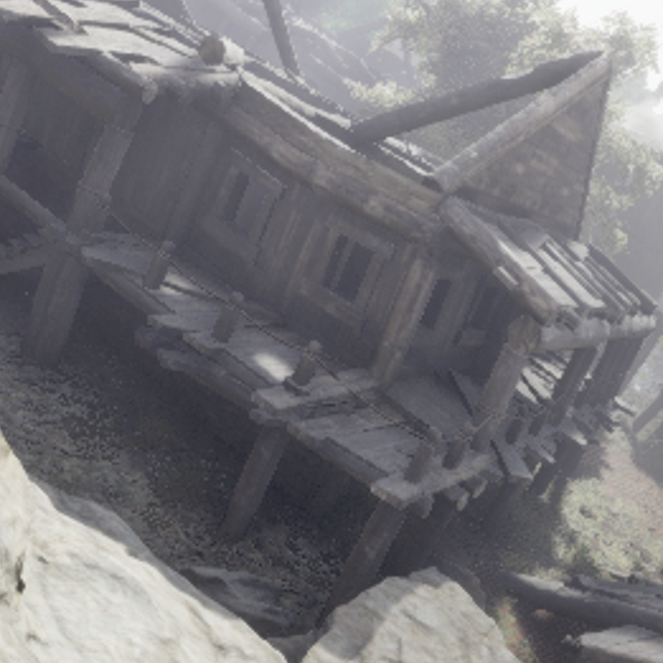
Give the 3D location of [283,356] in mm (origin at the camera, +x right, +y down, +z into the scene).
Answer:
(-757, 500, 13075)

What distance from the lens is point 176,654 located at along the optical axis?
6.97 m

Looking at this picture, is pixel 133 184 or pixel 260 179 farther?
pixel 133 184

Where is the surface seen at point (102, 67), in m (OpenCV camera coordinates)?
(-3.46, -3.82, 13.47)

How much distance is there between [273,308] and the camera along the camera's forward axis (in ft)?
47.6

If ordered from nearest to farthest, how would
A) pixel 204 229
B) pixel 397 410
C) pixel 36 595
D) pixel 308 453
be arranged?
pixel 36 595
pixel 397 410
pixel 308 453
pixel 204 229

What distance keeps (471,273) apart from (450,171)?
2611 mm

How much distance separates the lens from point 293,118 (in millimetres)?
14593

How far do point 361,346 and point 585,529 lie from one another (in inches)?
416

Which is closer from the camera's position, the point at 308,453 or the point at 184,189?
the point at 308,453

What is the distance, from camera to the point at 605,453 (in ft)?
93.3

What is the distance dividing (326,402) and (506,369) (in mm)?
2845

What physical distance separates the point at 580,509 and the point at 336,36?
109 ft

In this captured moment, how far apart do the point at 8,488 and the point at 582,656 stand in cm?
1008

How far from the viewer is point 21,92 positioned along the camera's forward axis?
576 inches

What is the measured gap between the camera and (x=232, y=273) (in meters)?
15.2

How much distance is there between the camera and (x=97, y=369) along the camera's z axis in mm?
15055

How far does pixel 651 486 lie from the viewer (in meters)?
27.8

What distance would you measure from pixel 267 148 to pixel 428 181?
9.90 ft

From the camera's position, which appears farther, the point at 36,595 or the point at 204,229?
the point at 204,229

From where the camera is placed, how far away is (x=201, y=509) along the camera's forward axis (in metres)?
12.8

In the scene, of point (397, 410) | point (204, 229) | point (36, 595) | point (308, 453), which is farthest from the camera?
point (204, 229)

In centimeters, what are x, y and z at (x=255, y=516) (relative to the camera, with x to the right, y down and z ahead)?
(-128, 316, 1332)
